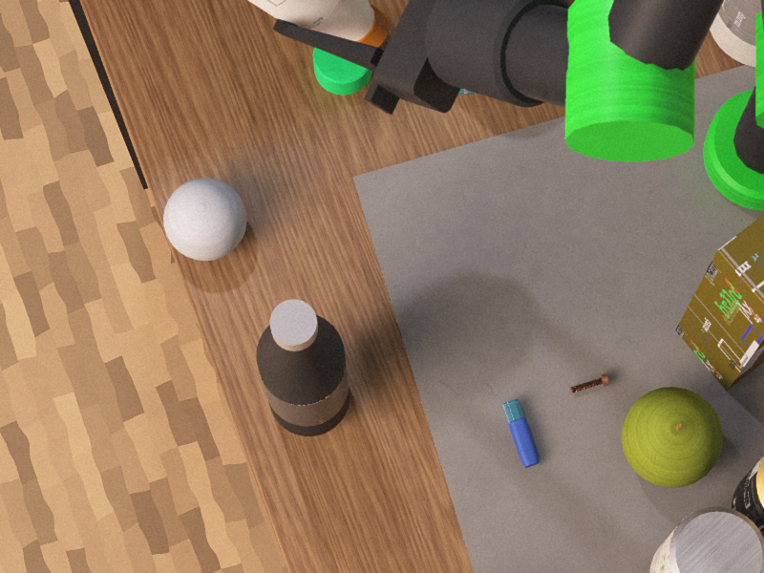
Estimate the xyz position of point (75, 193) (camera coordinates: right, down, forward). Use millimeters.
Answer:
(-330, -100, 2281)

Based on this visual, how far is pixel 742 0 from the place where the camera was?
153.4 cm

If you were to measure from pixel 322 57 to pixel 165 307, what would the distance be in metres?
0.697

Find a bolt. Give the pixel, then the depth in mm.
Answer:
[591, 383], 1557 mm

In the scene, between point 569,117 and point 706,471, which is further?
point 706,471

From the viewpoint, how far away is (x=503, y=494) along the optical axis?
1.543 metres

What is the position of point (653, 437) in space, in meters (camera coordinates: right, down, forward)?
(0.191, 0.107, 1.489)

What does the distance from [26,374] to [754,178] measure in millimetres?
946

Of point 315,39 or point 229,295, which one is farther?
point 229,295

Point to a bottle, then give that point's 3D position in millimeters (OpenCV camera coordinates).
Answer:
(303, 370), at (-52, 55, 1396)

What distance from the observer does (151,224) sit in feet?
7.452

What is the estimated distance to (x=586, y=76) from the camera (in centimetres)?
109.0

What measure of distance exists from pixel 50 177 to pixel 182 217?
777 millimetres

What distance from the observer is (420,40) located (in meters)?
1.205

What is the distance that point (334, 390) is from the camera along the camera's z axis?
1.449 meters

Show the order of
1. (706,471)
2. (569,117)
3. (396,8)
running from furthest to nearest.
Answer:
(396,8) > (706,471) > (569,117)

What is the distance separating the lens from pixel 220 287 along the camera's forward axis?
158.8cm

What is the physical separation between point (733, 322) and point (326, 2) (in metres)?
0.360

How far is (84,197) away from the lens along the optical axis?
2.280m
